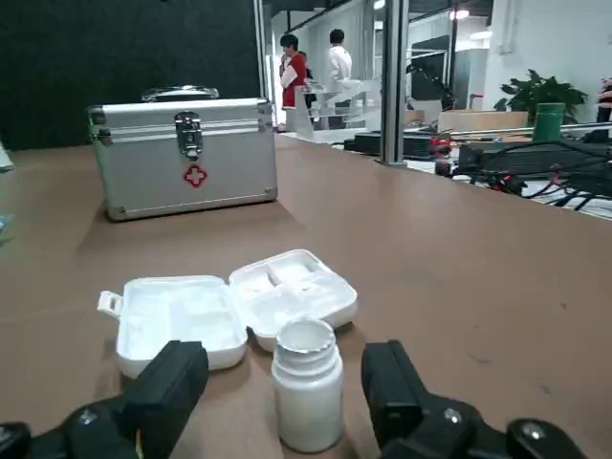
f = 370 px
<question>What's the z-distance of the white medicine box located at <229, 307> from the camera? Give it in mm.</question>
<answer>270 millimeters</answer>
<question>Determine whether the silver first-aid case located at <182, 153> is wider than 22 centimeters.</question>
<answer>no</answer>
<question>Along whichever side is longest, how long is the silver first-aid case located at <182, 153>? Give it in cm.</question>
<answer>24.0 centimeters</answer>
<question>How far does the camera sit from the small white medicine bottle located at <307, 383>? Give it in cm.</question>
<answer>15.7 centimeters</answer>
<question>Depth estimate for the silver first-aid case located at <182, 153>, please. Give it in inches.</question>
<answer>20.4 inches</answer>
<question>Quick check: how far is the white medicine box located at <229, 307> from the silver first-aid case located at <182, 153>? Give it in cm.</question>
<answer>32.3 centimeters</answer>
